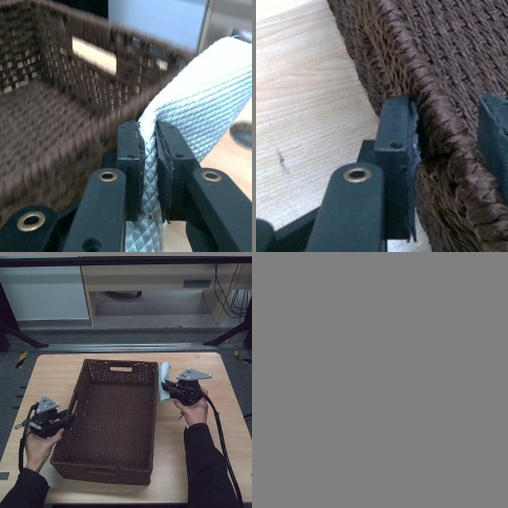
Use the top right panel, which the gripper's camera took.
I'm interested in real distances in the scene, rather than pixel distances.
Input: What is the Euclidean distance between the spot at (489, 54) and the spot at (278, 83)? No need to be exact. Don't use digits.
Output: One hundred fifty-three millimetres
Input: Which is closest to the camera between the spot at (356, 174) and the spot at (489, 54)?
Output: The spot at (356, 174)
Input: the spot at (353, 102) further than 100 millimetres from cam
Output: Yes
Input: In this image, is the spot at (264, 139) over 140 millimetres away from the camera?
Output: Yes
